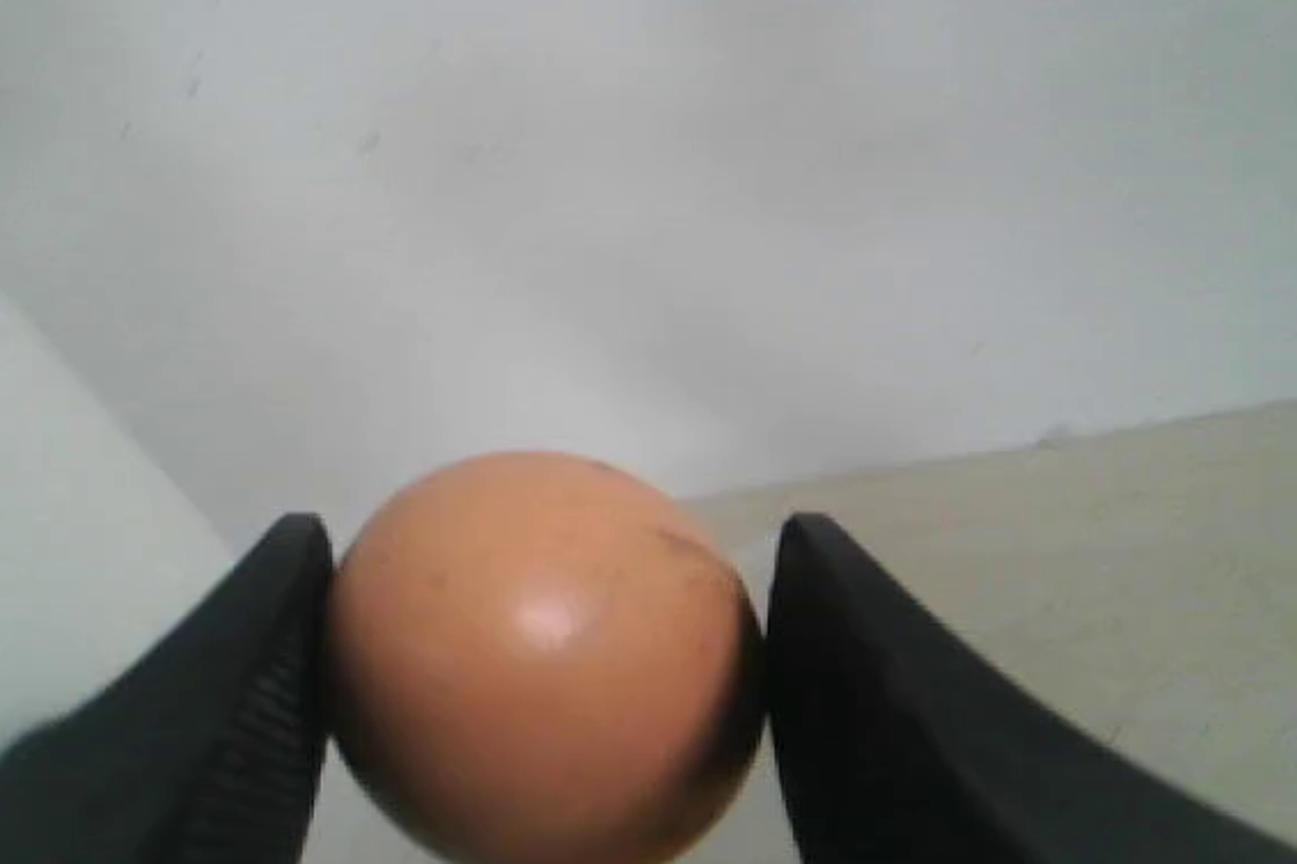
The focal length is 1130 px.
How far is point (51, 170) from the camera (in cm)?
78.8
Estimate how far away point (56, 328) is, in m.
0.92
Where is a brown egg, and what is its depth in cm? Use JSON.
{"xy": [546, 645], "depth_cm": 9.6}
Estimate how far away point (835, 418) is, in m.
0.65
